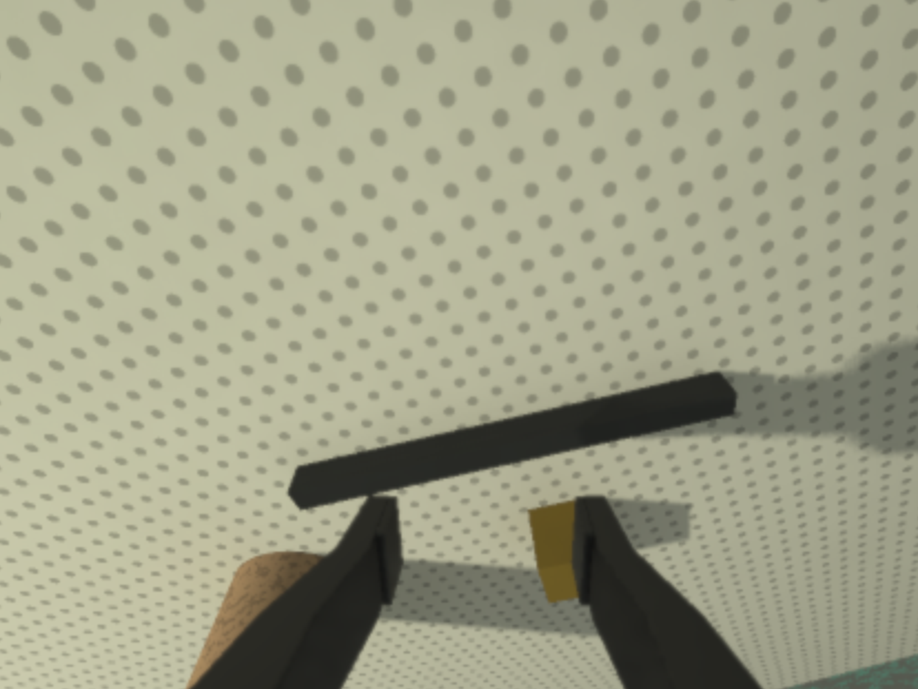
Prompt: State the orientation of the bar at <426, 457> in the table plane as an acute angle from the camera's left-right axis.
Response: Roughly 16 deg.

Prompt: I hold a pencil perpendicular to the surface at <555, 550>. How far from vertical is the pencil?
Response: Roughly 90 deg.

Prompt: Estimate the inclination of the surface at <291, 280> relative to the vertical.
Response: Roughly 90 deg.

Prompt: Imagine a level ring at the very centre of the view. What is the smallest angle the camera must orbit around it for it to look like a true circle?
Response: Roughly 33 deg.

